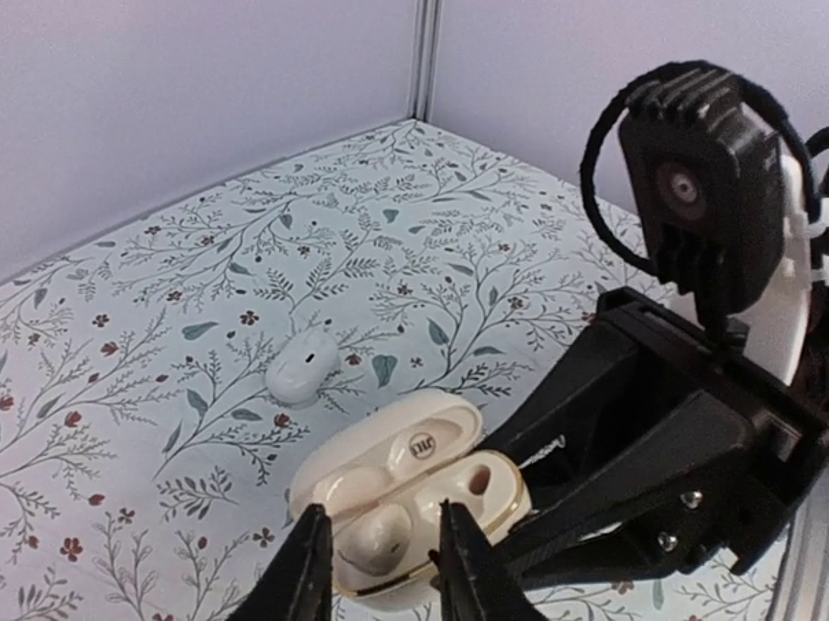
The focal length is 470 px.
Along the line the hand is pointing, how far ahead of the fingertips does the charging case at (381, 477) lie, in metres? 0.014 m.
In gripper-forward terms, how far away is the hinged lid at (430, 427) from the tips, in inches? 0.9 in.
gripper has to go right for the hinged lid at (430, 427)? Yes.
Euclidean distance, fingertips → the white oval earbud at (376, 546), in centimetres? 0.7 cm.
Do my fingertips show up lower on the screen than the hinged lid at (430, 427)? Yes.
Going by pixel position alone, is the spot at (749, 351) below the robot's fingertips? No.
